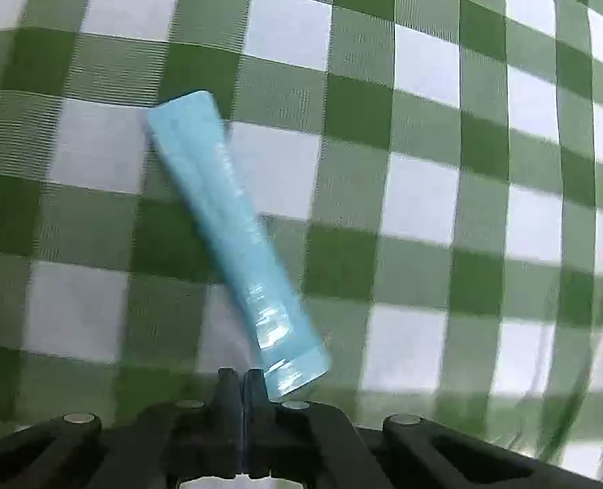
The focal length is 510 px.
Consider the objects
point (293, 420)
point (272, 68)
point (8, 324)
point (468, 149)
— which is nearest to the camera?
point (293, 420)

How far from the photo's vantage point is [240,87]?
6.47 inches

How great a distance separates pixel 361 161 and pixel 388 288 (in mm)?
45

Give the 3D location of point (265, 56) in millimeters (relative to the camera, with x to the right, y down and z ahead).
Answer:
(-11, -65, 167)

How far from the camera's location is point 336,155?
0.172 metres

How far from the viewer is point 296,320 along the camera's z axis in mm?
159

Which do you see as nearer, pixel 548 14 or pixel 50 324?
pixel 50 324

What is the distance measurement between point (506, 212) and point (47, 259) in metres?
0.169

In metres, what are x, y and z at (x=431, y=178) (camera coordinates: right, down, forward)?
(0.048, -0.024, 0.182)

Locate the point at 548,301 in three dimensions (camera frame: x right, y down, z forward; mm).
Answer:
(104, 23, 193)

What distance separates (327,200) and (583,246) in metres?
0.123

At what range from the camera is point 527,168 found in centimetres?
19.6

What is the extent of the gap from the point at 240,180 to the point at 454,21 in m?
0.116

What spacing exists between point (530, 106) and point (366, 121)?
0.082 meters

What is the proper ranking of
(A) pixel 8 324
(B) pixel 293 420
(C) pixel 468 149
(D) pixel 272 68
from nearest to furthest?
(B) pixel 293 420
(A) pixel 8 324
(D) pixel 272 68
(C) pixel 468 149

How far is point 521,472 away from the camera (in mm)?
74

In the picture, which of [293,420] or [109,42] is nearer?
[293,420]

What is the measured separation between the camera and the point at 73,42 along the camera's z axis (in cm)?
14.9

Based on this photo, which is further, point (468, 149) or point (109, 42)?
point (468, 149)

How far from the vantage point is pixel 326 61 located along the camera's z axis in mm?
173

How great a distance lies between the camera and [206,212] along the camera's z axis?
0.514 ft

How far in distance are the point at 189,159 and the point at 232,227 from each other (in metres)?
0.025

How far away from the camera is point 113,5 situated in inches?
6.04
